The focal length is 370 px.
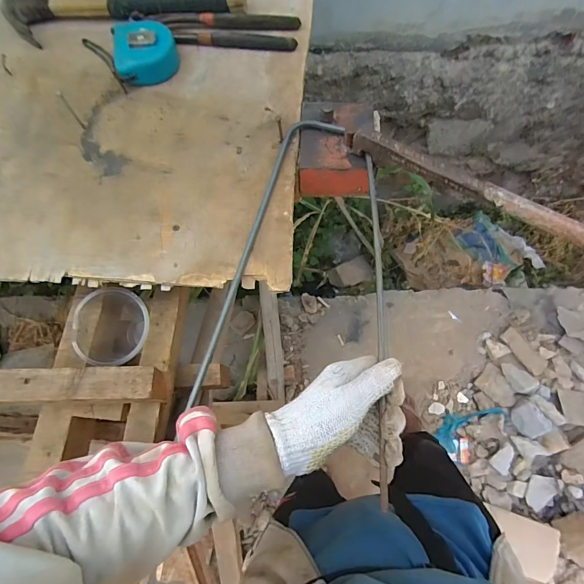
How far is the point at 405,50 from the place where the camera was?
1309 mm

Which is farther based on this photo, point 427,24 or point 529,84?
point 529,84

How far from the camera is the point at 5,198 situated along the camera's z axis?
43.3 centimetres

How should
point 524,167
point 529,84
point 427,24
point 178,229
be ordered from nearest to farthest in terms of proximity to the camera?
point 178,229
point 427,24
point 529,84
point 524,167

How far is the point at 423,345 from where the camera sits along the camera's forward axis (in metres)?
1.340

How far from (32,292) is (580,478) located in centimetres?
203.9

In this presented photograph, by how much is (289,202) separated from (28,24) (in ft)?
1.526

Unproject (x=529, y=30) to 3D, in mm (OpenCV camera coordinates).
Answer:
(785, -865, 1235)

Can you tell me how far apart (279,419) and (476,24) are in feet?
4.811

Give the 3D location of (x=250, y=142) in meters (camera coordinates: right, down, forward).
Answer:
(-0.050, -0.183, 0.458)

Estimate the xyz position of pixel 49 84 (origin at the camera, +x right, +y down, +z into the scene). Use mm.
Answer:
(-326, -279, 502)

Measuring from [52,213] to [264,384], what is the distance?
0.947 m

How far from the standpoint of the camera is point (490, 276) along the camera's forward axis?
1.663 m

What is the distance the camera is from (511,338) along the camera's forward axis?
4.397 ft

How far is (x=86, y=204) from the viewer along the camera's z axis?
17.14 inches

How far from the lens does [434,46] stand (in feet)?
4.239

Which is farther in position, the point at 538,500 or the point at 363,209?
the point at 363,209

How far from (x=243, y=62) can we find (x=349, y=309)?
1.033m

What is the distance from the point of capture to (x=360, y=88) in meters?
1.357

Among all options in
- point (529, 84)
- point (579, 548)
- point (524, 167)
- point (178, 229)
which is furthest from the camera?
point (524, 167)

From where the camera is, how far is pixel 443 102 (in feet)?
4.562

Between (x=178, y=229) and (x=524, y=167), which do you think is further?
(x=524, y=167)

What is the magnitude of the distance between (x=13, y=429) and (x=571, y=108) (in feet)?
6.410
